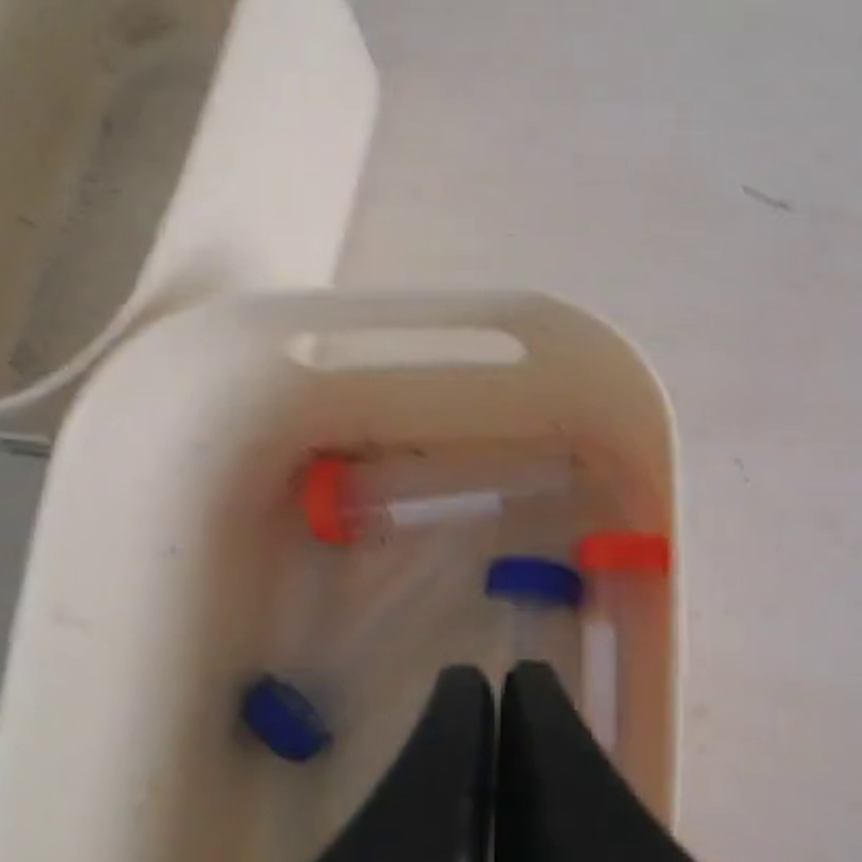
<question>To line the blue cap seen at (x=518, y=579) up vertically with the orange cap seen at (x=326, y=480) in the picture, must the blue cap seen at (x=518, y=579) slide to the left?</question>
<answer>Yes.</answer>
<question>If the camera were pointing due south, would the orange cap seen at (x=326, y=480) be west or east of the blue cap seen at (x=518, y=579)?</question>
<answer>East.</answer>
